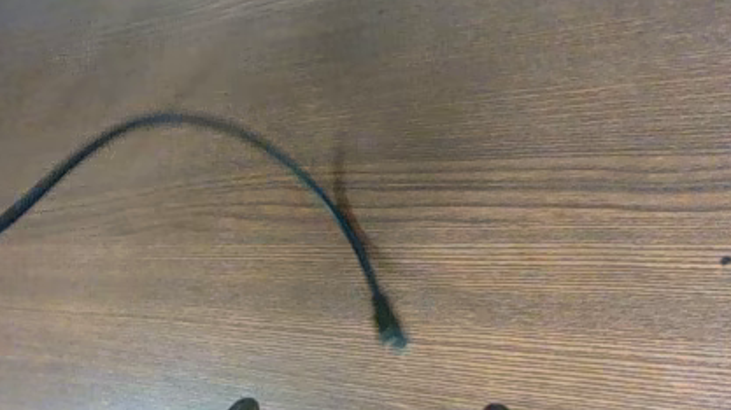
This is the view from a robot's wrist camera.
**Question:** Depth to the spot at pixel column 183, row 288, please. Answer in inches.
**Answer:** 15.7 inches

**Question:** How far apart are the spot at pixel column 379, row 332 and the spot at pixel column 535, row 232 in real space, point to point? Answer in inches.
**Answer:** 4.1 inches

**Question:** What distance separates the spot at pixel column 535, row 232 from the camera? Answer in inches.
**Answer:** 11.8 inches

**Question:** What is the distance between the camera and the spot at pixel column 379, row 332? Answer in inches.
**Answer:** 12.8 inches

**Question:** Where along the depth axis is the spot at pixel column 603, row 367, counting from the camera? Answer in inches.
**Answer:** 10.5 inches

